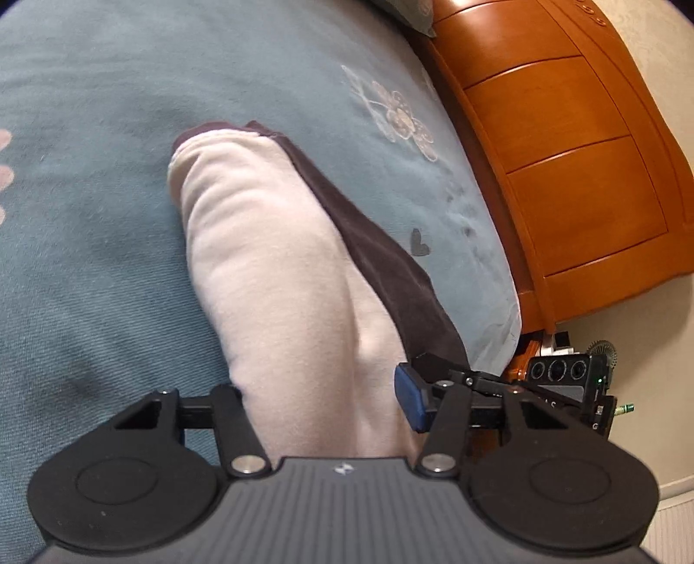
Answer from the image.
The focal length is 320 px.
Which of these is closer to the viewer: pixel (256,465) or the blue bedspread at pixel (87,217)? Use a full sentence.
For pixel (256,465) versus the blue bedspread at pixel (87,217), closer to the camera is pixel (256,465).
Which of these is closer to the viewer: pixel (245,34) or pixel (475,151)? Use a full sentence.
For pixel (245,34) versus pixel (475,151), closer to the camera is pixel (245,34).
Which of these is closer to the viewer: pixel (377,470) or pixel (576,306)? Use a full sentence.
For pixel (377,470) versus pixel (576,306), closer to the camera is pixel (377,470).
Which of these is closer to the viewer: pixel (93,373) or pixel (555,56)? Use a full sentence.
For pixel (93,373) versus pixel (555,56), closer to the camera is pixel (93,373).
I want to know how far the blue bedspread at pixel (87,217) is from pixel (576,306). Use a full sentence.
The distance separating the blue bedspread at pixel (87,217) and pixel (576,306) is roughly 824 millimeters.
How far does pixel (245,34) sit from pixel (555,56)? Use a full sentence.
The estimated distance from pixel (245,34) to pixel (555,56) is 814 millimeters.
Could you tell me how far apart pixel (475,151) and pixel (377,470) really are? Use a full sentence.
The straight-line distance between pixel (475,151) and pixel (377,470) is 806 millimeters.
